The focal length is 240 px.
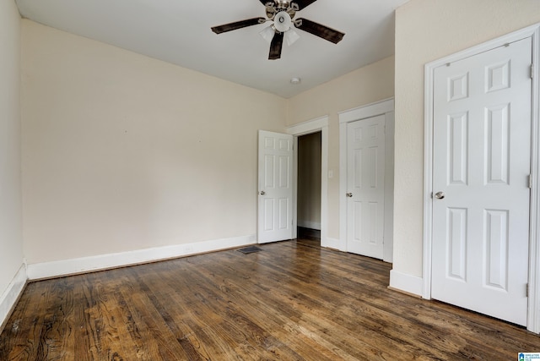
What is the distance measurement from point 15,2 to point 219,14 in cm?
202

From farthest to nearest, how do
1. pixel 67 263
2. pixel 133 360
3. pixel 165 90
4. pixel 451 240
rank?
pixel 165 90 → pixel 67 263 → pixel 451 240 → pixel 133 360

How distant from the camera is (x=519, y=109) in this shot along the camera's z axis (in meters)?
1.84

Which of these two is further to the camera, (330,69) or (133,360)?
(330,69)

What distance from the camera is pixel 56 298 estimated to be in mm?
2309

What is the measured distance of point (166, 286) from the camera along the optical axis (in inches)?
102

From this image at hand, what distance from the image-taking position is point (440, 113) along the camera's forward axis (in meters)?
2.24

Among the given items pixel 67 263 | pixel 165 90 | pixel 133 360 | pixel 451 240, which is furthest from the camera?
pixel 165 90

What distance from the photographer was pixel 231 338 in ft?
5.60

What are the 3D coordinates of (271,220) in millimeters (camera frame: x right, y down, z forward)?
(24, 754, 4586)

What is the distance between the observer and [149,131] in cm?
345

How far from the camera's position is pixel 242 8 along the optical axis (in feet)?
8.14

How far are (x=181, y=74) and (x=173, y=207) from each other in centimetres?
205

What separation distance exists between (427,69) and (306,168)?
13.7 ft

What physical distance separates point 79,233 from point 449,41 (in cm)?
445

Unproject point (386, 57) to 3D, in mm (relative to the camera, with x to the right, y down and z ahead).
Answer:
(1633, -1734, 3396)

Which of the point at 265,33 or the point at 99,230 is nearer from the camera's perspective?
the point at 265,33

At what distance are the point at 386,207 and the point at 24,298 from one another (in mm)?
4242

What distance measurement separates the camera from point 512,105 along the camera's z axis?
187 cm

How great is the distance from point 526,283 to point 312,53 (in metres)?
3.22

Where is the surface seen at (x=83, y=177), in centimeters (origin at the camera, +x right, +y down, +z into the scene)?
(-229, -4, 297)

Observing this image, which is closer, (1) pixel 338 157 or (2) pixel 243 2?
(2) pixel 243 2

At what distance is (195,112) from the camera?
12.8 ft
